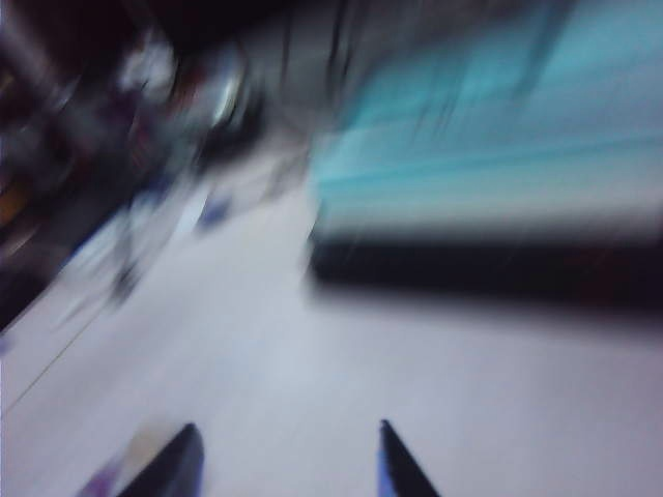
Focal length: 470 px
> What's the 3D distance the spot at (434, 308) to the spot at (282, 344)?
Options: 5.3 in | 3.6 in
5.3 in
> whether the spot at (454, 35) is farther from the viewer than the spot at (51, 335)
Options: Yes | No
No
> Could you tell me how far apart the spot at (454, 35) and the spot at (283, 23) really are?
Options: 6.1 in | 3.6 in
6.1 in
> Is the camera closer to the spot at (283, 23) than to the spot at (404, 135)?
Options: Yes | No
No
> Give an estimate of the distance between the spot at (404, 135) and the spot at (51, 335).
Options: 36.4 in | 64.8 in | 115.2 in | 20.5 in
20.5 in
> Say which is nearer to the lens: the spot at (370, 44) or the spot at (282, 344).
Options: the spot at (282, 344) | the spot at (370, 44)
the spot at (282, 344)
